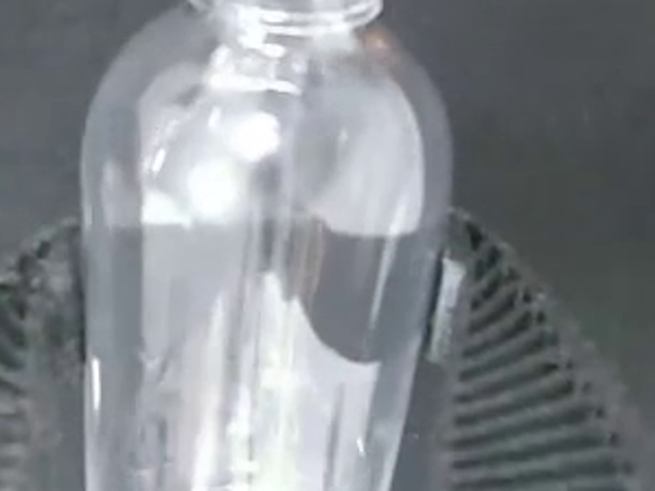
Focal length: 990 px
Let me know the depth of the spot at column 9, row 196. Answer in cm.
21.7 cm
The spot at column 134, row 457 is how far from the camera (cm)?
13.2 cm
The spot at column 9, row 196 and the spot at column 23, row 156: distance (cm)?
1.0 cm
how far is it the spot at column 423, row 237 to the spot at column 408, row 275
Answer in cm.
0.5 cm
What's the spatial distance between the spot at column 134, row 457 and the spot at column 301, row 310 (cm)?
3.0 cm
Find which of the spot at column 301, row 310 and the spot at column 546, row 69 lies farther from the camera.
The spot at column 546, row 69
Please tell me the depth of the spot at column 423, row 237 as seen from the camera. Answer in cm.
12.6 cm
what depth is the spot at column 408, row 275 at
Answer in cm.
12.6 cm
